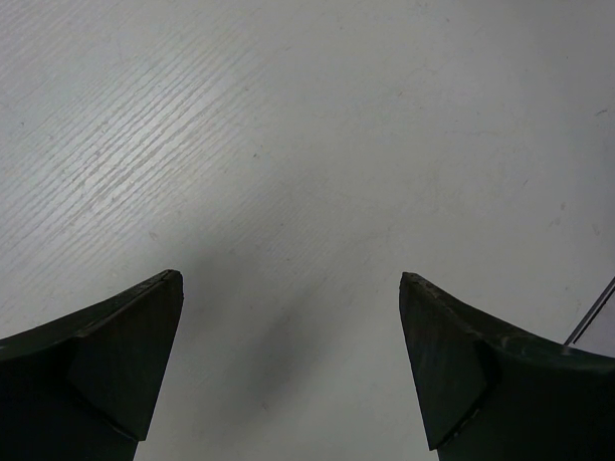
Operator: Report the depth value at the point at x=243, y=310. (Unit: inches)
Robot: Close to 11.3in.
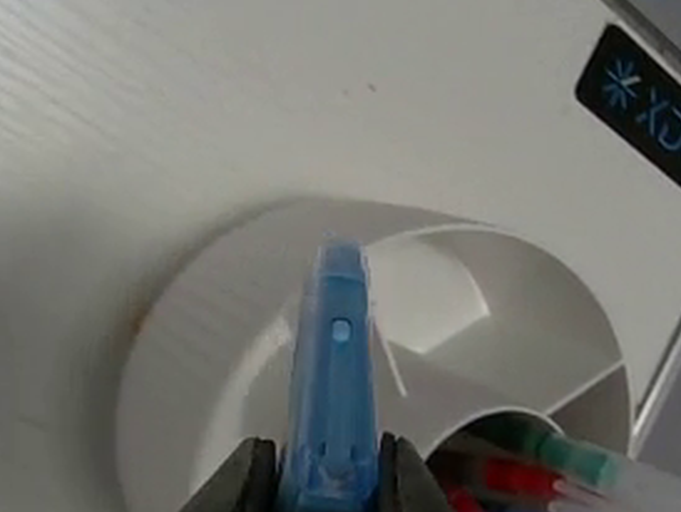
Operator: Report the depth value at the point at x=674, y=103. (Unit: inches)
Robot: Close to 16.3in.
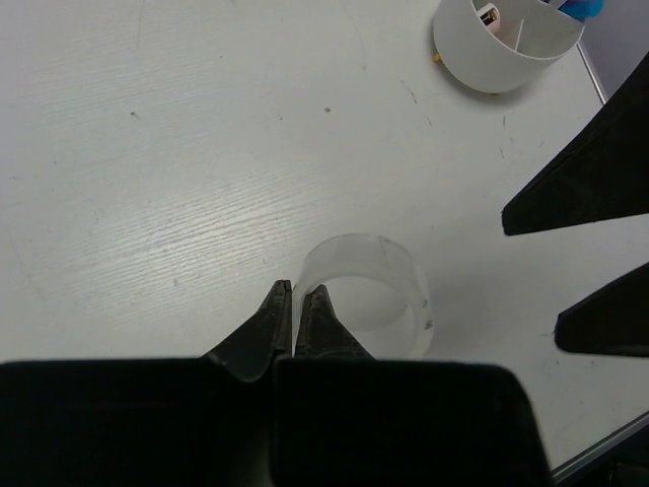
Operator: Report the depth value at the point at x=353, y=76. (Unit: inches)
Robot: Close to 18.4in.
